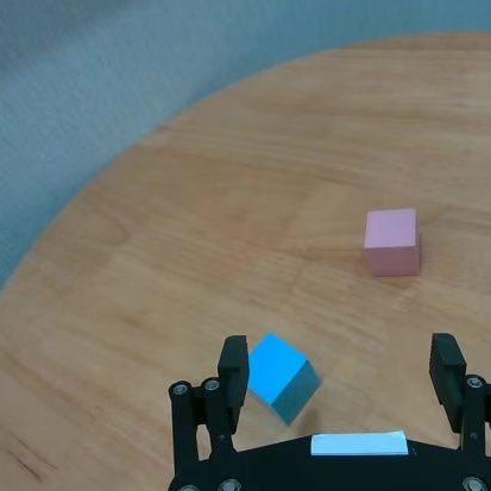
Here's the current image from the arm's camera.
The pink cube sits 27.7 centimetres from the camera.
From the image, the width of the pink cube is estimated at 3.2 centimetres.
